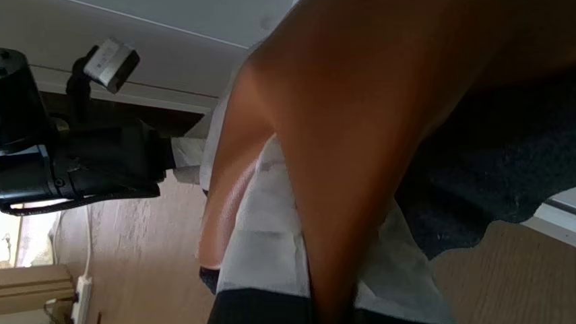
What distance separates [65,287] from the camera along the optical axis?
4.704 feet

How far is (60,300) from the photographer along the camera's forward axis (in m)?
1.429

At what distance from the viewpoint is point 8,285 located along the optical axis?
4.368 feet

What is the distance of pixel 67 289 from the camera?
1442 mm

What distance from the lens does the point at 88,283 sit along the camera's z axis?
1503 mm

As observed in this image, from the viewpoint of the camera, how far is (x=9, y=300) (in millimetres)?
1327

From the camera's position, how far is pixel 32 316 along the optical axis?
1.382 m

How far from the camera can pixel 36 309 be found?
4.557ft

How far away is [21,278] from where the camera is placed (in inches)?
53.80
